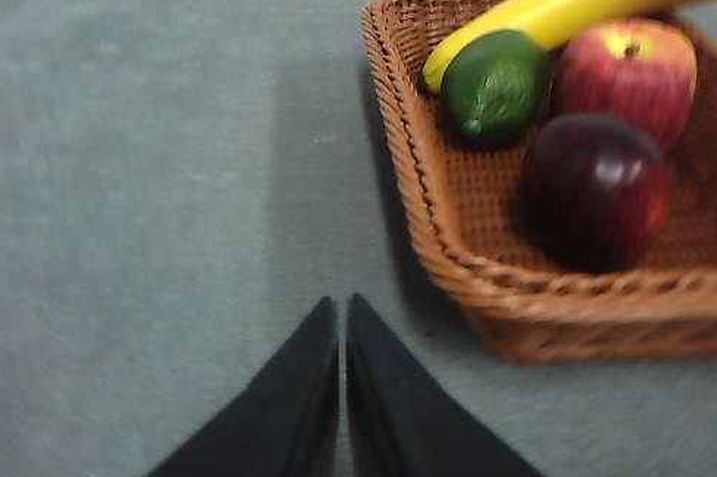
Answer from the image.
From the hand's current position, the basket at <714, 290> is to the right.
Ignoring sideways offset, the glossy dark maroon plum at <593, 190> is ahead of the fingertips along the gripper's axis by 14.3 cm.
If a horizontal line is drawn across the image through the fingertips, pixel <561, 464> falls below it.
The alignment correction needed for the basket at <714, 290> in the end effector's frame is 11.7 cm right and 4.4 cm down.
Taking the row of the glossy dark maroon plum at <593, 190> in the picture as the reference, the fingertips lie below it.
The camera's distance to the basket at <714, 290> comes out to 21.3 cm.
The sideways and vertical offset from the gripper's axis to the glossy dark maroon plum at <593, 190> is 10.0 cm right and 3.7 cm down.
